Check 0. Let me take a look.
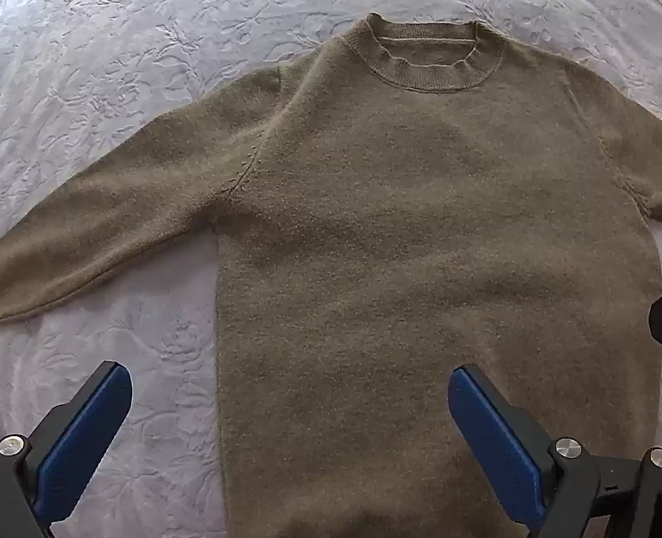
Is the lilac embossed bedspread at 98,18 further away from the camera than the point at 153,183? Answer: yes
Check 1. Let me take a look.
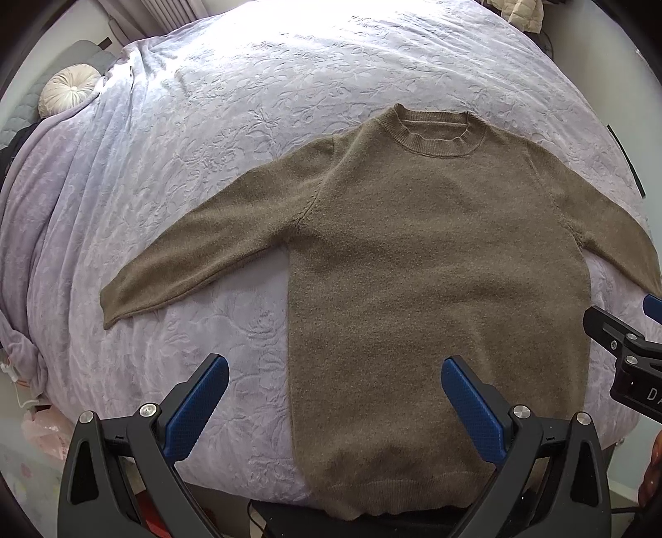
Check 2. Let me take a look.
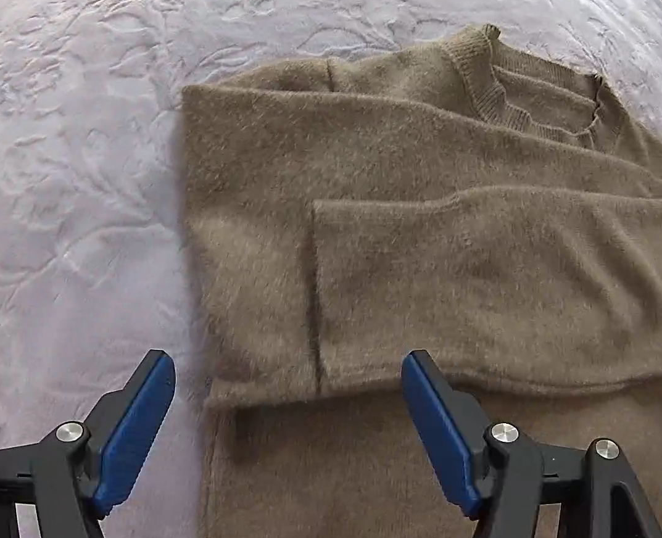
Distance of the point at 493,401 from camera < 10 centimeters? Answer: no
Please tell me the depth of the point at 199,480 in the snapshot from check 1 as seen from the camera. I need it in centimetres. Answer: 23.1 centimeters
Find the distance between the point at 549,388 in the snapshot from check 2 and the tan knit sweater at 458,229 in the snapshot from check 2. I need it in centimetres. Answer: 10.0 centimeters
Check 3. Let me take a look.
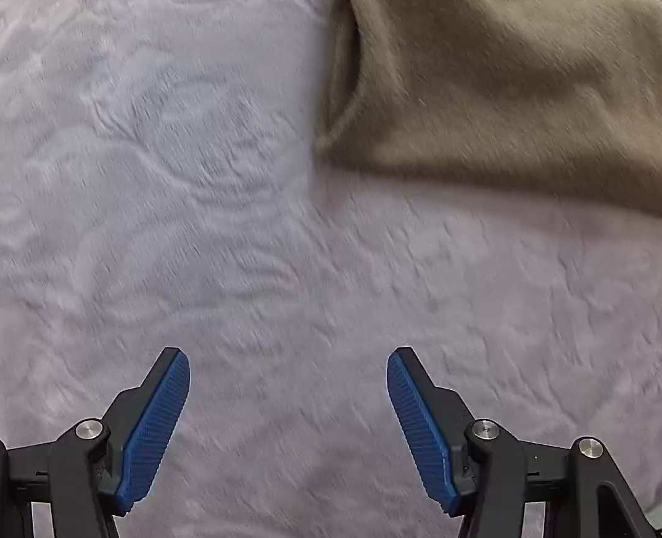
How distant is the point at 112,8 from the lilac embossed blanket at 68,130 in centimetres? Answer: 7.6 centimeters
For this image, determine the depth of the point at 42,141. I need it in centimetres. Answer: 14.6 centimeters
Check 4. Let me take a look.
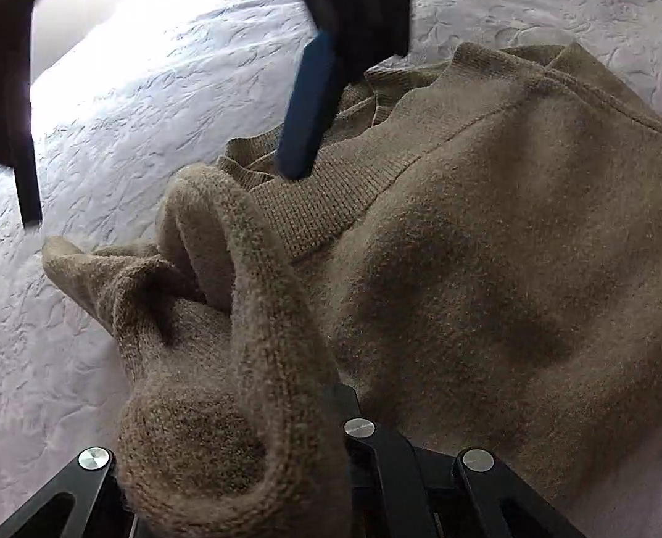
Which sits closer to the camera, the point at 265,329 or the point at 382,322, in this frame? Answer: the point at 265,329
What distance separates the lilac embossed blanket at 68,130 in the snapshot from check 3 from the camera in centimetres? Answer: 14.8 centimeters
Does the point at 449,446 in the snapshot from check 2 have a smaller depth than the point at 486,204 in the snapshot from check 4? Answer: yes
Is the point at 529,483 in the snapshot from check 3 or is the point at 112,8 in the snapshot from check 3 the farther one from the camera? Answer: the point at 112,8 in the snapshot from check 3
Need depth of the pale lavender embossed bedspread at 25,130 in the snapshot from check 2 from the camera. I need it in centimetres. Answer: 15.7 centimeters
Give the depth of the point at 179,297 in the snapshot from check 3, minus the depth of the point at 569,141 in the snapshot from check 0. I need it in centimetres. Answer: -10.4 centimeters
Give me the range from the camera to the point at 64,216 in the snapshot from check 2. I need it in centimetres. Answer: 15.9 centimeters
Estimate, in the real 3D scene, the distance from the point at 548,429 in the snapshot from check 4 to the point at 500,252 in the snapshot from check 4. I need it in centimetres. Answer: 7.6 centimeters
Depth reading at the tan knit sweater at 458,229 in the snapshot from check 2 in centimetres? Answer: 17.5 centimeters
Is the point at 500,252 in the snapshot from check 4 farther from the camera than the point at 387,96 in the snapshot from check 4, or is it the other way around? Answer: the point at 387,96 in the snapshot from check 4
